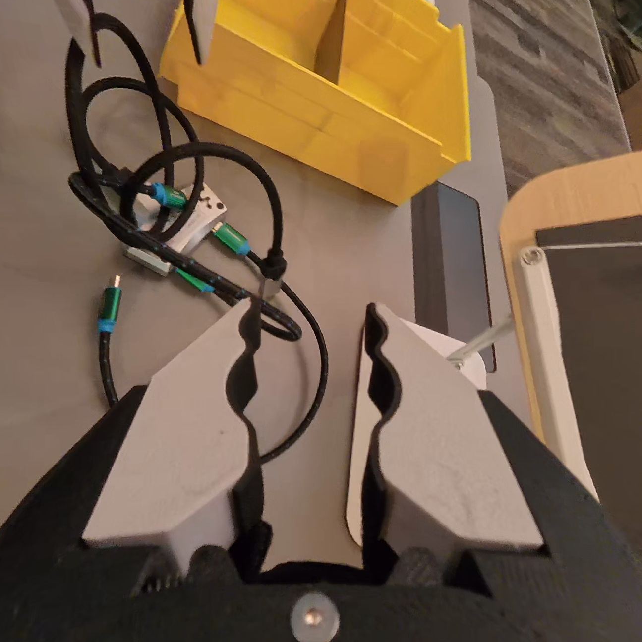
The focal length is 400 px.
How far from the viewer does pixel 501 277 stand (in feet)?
1.79

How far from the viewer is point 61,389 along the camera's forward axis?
0.891ft

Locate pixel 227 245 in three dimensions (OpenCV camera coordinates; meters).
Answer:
(-0.084, -0.067, 0.363)

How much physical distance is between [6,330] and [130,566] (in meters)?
0.29

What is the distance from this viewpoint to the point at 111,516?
63 mm

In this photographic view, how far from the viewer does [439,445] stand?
0.08 meters

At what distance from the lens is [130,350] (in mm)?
301

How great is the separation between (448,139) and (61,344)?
42.1 cm

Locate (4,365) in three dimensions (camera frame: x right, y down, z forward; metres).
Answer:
(-0.212, 0.031, 0.262)

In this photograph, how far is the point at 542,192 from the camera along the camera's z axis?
0.30 metres

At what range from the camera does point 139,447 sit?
75mm

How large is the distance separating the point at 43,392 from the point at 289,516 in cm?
20.1

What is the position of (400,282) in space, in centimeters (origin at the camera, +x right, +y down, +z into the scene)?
(9.0, -4.2, 45.8)

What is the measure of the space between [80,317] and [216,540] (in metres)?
0.28

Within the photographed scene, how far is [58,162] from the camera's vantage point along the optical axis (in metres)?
0.33

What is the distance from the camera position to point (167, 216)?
0.33 m

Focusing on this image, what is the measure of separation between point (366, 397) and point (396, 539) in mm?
311
